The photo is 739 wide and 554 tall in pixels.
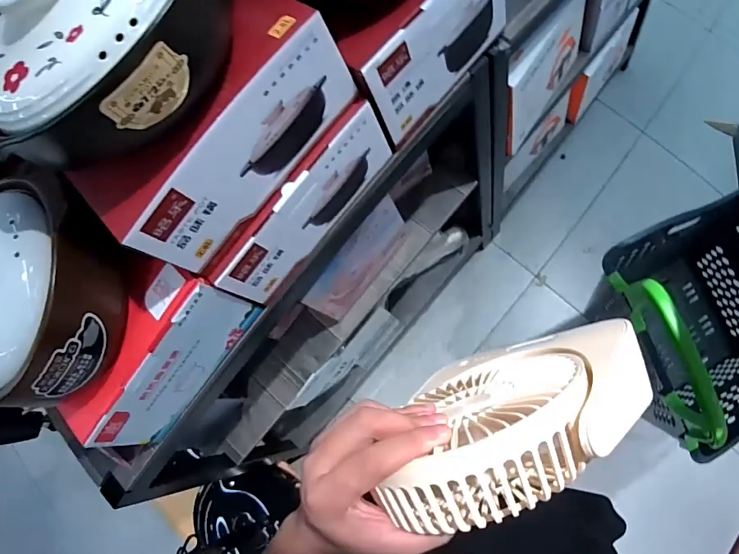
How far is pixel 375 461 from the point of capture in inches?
10.05

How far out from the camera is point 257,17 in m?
0.367

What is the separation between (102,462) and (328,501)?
50.6cm

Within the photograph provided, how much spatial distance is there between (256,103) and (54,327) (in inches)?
9.77

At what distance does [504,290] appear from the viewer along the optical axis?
1.419 meters

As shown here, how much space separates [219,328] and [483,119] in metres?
0.500

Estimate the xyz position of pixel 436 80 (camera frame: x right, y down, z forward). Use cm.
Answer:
(7.6, -22.7, 55.0)

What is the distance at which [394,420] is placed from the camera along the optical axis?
0.932 feet

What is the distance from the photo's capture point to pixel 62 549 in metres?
1.767

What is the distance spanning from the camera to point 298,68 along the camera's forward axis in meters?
0.380

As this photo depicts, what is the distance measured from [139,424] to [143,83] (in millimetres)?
407

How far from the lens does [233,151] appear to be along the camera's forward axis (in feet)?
1.285

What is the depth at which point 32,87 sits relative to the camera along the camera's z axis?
0.250 meters

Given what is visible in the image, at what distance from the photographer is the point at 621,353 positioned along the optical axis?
0.306 metres

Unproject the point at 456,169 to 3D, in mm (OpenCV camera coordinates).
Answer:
(168, -210, 961)

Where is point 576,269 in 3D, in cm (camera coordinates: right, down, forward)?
(60.1, -2.7, 139.0)
